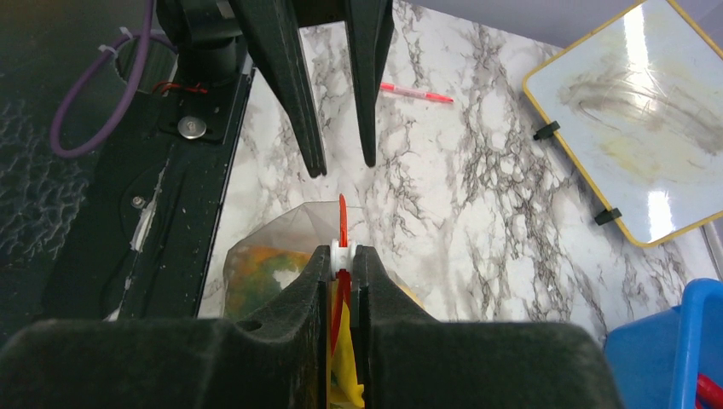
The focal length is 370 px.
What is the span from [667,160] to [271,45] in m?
0.556

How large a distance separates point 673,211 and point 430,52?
0.399 metres

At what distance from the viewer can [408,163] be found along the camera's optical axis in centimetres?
47.6

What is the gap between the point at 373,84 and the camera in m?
0.130

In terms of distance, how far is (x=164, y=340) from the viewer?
0.108ft

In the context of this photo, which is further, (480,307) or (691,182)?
(691,182)

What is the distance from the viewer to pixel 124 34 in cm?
43.3

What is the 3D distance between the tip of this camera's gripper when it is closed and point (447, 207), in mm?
334

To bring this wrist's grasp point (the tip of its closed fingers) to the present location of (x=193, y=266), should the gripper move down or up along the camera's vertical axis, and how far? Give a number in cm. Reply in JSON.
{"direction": "down", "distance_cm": 3.9}

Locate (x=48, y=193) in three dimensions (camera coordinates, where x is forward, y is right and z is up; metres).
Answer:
(0.347, -0.300, 0.013)

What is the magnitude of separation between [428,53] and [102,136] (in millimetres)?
452

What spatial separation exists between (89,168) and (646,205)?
0.660 m

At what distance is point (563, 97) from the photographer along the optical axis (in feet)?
1.762

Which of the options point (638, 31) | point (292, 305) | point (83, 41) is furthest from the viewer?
point (638, 31)

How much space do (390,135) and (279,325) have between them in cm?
43.3

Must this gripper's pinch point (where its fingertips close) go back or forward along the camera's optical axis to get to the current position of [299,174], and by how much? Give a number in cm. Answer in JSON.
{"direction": "forward", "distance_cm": 27.9}

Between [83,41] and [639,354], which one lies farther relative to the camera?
[83,41]

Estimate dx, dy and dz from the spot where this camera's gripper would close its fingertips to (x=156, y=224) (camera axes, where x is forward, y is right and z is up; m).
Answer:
(0.214, -0.199, 0.001)

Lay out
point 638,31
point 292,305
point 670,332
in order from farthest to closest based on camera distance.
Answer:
point 638,31
point 670,332
point 292,305

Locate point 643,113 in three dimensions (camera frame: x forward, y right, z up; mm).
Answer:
(494, 377, 126)

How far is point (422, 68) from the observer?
55.4 centimetres

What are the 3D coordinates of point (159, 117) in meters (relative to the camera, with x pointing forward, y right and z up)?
(0.407, -0.228, 0.100)

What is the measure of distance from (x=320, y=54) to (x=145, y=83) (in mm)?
222

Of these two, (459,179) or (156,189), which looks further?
(459,179)

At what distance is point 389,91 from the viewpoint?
51.7 centimetres

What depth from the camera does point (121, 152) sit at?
1.249ft

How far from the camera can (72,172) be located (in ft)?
1.182
